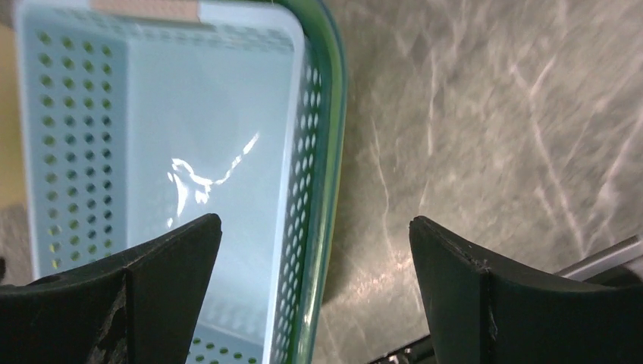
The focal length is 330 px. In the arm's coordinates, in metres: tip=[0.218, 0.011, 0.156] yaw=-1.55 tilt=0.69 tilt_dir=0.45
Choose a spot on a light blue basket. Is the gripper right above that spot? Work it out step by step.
Light blue basket: pixel (175, 125)
Spot straight below the gripper: (379, 161)
Offset right in the picture ≈ -0.180 m
Offset up in the picture ≈ 0.031 m
Picture right, in the arm's axes = (cos(yaw), sin(yaw)) = (cos(-1.55), sin(-1.55)) = (0.021, -1.000)
Picture up, in the arm's axes = (-sin(yaw), cos(yaw)) = (1.000, 0.021)
Move = offset right × picture right + offset up × picture up = -0.180 × (0.021, -1.000) + 0.031 × (1.000, 0.021) = (0.027, 0.181) m
Goal = tip + move = (0.218, 0.011) + (0.027, 0.181) = (0.245, 0.192) m
Distance to move = √(0.027² + 0.181²) = 0.183 m
Lined up (within 0.02 m)? 0.183 ≥ 0.02, so no
